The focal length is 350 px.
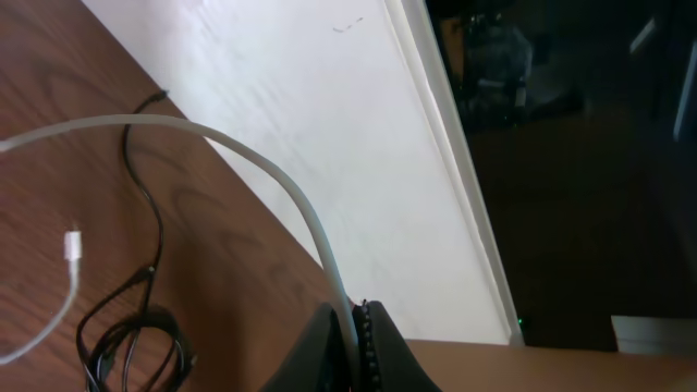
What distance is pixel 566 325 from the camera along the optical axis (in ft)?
2.88

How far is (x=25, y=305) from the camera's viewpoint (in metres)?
0.35

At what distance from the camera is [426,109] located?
442 mm

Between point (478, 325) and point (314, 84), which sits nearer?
point (314, 84)

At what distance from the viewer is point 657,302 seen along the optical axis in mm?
814

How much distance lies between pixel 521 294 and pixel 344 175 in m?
0.66

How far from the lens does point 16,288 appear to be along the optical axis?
35.1 cm

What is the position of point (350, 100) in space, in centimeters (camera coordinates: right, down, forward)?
(-0.1, -12.2, 45.3)

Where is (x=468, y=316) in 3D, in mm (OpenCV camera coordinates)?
(281, 286, 841)

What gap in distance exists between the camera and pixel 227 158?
0.60 m

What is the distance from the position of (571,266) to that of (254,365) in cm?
84.5

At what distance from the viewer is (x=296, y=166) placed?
571 millimetres

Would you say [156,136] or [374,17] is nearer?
[374,17]

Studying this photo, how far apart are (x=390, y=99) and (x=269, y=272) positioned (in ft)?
1.34

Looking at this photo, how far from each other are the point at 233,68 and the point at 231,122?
9.8 centimetres

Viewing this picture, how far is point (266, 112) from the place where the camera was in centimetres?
50.0

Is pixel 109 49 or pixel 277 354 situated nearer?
pixel 109 49
